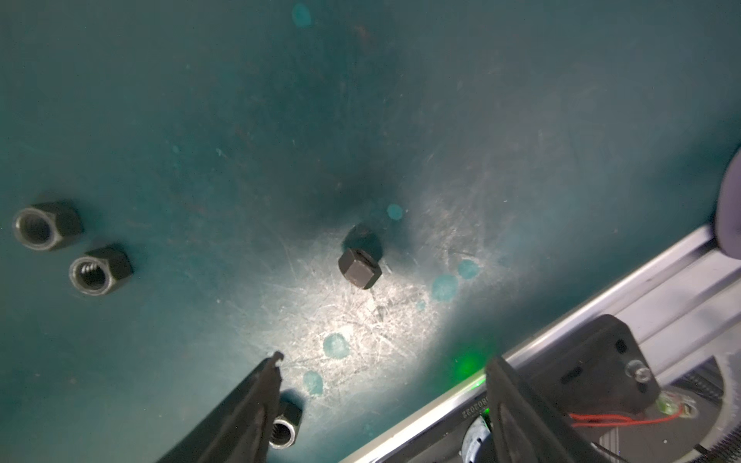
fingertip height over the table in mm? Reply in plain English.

The tips are 64 millimetres up.

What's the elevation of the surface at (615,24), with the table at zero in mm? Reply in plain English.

It's 0 millimetres up.

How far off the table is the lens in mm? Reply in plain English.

It's 146 millimetres up.

